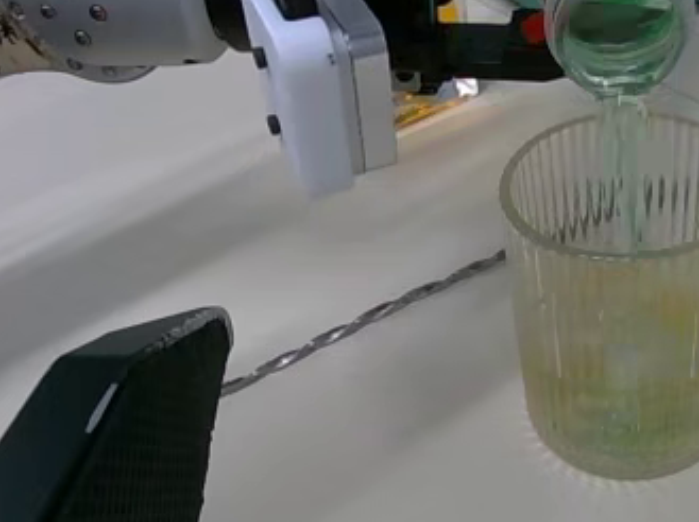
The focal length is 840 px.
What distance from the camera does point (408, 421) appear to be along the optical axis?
28.8cm

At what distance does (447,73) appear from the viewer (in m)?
0.262

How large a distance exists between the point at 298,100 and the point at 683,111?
255mm

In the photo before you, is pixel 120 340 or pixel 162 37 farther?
pixel 162 37

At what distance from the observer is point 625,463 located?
9.67 inches

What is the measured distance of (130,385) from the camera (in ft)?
0.245

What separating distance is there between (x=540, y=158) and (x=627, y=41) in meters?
0.040

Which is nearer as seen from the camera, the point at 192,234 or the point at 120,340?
the point at 120,340

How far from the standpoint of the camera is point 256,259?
373 mm

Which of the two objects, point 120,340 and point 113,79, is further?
point 113,79

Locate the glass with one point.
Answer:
[625,298]

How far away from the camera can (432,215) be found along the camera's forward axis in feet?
1.216

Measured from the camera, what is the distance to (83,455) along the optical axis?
0.220 feet

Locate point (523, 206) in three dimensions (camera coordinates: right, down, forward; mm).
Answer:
(49, -15, 235)

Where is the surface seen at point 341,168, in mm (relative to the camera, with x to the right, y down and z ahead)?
(-2, -24, 221)

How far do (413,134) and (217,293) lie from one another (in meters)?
0.133

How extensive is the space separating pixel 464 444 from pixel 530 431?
0.074ft

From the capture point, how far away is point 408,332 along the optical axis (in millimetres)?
320
